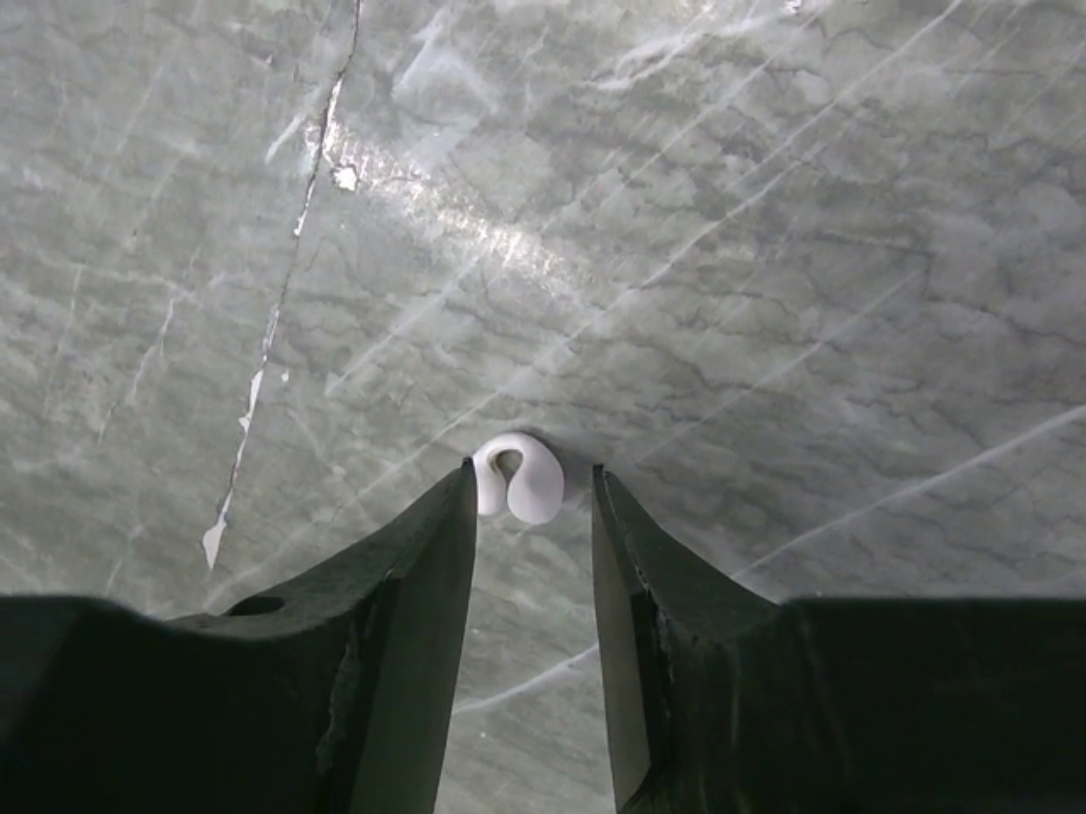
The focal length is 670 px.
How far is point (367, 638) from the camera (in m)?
0.070
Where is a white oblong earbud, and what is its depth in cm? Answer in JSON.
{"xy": [537, 484], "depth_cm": 16.8}
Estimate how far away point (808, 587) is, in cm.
16.7
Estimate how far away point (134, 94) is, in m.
0.172
